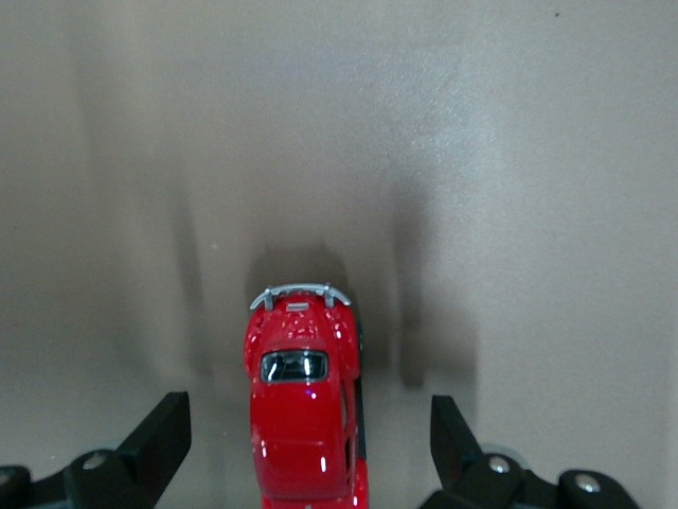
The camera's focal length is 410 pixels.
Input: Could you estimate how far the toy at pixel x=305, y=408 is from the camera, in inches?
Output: 5.4 inches
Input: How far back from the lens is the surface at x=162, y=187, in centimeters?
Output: 16.9 centimeters
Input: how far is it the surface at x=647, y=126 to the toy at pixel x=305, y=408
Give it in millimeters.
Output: 163 millimeters
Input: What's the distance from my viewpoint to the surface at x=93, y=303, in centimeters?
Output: 18.0 centimeters
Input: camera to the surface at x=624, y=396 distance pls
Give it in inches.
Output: 6.8 inches
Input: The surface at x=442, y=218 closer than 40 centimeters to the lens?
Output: Yes
